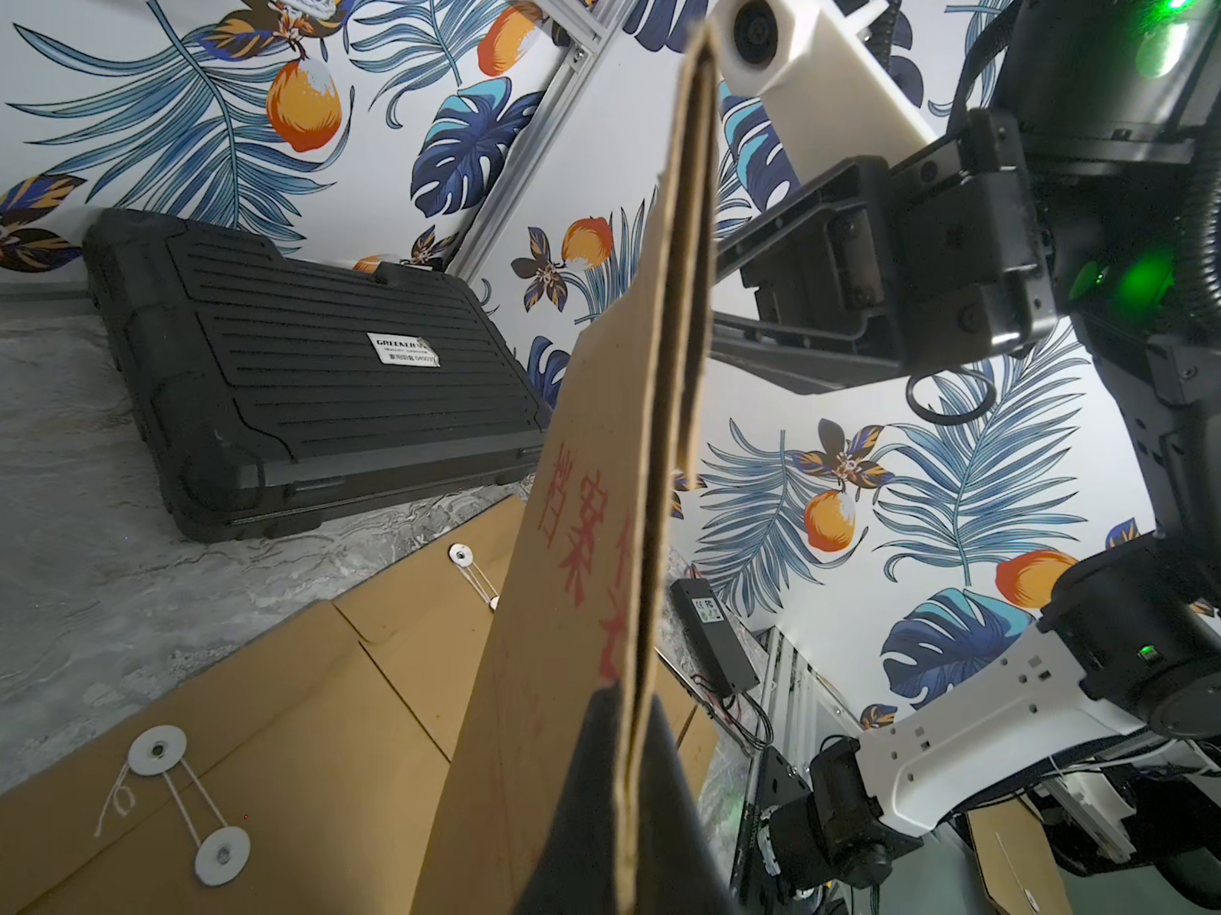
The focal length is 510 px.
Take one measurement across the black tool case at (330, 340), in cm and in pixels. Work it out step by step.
Real size ≈ 36.6 cm
Opposite edges: (130, 388), (479, 305)
Size in pixels = √((479 − 130)² + (388 − 305)²) = 359 px
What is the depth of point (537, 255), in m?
0.824
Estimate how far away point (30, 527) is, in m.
0.311
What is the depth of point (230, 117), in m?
0.449
